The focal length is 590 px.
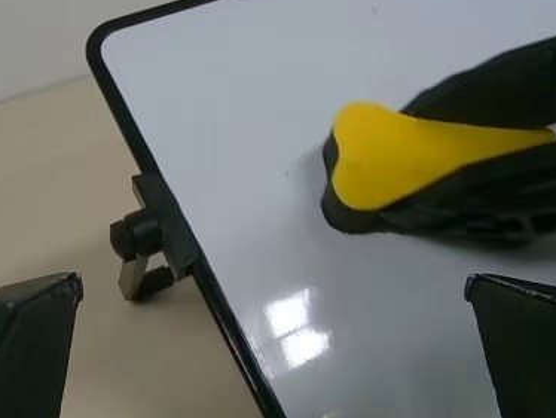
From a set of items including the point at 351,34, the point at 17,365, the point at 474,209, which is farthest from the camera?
the point at 351,34

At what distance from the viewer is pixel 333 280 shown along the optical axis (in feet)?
0.56

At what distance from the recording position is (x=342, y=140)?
0.558 feet

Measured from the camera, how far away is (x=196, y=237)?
16.9cm

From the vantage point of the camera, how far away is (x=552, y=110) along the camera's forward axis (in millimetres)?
171

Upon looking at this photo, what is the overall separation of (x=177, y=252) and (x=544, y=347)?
0.10m

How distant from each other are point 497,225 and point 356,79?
7.3 cm

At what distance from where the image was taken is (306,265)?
172 millimetres

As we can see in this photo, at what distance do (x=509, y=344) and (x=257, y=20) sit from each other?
149 millimetres

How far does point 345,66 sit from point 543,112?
6.5 centimetres

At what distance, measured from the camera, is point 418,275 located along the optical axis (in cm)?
17.7

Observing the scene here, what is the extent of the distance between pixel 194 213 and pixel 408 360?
0.242 ft

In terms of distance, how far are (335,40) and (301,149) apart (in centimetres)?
4.6

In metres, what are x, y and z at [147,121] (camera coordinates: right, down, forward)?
(-0.041, -0.028, 0.184)

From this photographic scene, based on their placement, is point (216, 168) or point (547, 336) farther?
point (216, 168)

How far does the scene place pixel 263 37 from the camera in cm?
20.5

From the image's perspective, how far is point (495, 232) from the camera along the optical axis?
16.5cm

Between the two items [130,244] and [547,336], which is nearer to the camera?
[547,336]

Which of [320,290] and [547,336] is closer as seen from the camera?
[547,336]

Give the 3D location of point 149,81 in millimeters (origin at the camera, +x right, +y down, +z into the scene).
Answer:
(-42, -41, 190)

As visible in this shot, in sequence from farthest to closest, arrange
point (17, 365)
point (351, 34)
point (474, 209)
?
point (351, 34), point (474, 209), point (17, 365)

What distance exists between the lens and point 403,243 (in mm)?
181

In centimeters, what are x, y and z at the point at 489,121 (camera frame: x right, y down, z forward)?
(6.0, -2.5, 17.4)
